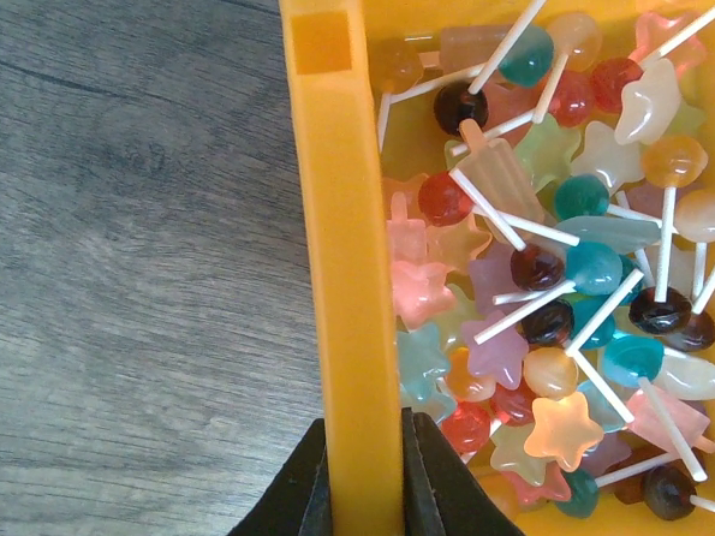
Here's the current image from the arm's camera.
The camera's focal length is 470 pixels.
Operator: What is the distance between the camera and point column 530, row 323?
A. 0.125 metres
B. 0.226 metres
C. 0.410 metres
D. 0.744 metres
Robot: A.
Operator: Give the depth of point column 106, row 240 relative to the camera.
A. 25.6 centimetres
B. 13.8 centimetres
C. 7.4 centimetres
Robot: B.
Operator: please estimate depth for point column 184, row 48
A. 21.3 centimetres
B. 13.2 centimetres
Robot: B.
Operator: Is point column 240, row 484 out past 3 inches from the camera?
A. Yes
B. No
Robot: A.
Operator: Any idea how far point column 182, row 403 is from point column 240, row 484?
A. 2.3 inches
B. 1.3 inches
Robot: B.
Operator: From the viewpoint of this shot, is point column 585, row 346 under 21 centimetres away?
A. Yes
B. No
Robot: A.
